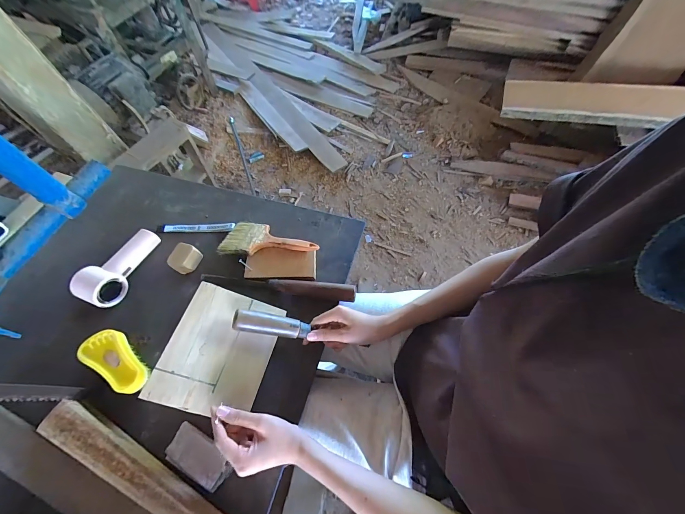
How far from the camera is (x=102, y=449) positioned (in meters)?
0.394

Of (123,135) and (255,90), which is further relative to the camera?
(255,90)

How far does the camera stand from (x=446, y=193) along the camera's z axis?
5.444ft

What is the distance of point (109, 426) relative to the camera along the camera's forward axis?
0.431m

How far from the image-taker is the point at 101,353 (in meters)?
0.465

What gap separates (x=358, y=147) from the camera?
73.46 inches

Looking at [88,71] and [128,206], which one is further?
[88,71]

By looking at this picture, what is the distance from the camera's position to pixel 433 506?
33.4 cm

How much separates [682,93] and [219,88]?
2.535 meters

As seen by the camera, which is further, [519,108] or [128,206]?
[519,108]

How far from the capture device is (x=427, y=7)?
198.2 cm

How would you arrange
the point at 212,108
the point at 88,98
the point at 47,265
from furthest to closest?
1. the point at 212,108
2. the point at 88,98
3. the point at 47,265

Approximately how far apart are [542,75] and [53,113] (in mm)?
2398

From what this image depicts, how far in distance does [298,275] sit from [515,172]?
1.597 meters

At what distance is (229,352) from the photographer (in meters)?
0.441

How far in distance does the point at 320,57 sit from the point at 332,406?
8.660 feet

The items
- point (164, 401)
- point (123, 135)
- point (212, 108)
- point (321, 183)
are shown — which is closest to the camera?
point (164, 401)

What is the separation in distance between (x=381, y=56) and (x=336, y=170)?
3.920ft

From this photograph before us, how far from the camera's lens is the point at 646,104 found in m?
1.250

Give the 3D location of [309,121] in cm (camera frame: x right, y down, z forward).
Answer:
(-22.2, -91.5, 196.6)

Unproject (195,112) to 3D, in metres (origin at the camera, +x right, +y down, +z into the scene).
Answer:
(-0.999, -0.982, 1.967)

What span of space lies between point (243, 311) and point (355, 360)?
0.222 m

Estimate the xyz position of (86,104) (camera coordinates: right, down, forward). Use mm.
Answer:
(-908, -539, 1029)
